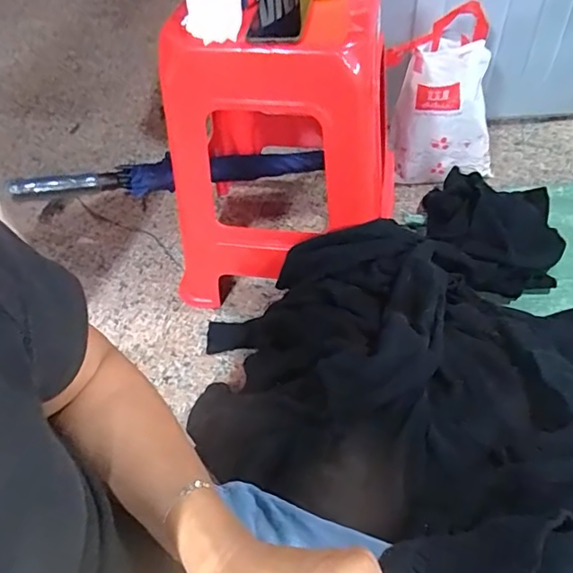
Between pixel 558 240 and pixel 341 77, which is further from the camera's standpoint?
pixel 558 240

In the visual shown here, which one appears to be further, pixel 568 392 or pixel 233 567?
pixel 568 392

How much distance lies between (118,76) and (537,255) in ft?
4.350

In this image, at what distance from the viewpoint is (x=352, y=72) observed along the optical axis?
2.328 feet

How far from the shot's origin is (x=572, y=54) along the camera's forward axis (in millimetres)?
1205

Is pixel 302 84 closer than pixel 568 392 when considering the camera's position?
No

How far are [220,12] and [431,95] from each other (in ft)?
1.665

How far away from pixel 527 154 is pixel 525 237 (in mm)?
361

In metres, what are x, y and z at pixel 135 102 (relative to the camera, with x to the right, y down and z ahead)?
(-0.431, -0.525, 1.490)

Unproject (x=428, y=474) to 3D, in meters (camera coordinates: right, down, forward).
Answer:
(0.167, 0.221, 0.594)

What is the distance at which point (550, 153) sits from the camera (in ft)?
4.055

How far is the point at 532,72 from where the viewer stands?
4.135 ft

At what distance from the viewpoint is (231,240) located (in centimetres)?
89.4

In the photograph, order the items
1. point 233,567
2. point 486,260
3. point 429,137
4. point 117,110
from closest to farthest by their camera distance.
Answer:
point 233,567, point 486,260, point 429,137, point 117,110

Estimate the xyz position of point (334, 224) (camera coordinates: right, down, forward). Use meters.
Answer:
(0.082, -0.105, 0.866)

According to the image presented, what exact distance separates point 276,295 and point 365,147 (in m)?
0.361

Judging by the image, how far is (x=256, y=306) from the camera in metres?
1.020

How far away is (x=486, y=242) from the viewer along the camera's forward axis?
0.964 m

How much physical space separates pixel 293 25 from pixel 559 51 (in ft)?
2.559

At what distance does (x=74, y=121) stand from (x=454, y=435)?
1.297 meters

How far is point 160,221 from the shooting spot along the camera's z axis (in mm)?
1183

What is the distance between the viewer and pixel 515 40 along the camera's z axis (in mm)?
1243

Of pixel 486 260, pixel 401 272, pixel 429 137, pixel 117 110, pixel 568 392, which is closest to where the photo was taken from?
pixel 568 392
